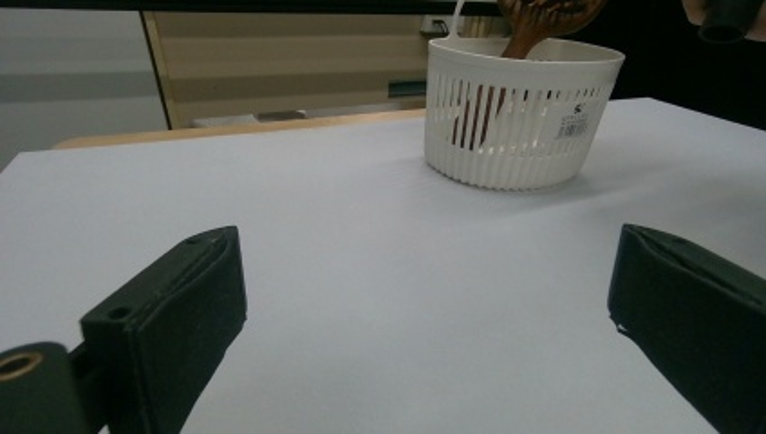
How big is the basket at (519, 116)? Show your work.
Real span ≈ 13.4 cm
Edge pixels: (427, 101), (598, 122)
Apparent span = sqrt((598 - 427)^2 + (122 - 101)^2) = 172 px
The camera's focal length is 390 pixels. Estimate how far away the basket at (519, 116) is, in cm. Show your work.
Distance = focal length * real span / apparent span = 390 * 13.4 / 172 = 30.4 cm
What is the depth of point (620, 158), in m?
0.40
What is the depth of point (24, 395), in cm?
4.5
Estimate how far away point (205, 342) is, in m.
0.07
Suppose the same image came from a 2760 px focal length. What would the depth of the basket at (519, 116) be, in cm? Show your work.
Distance = focal length * real span / apparent span = 2760 * 13.4 / 172 = 215.0 cm
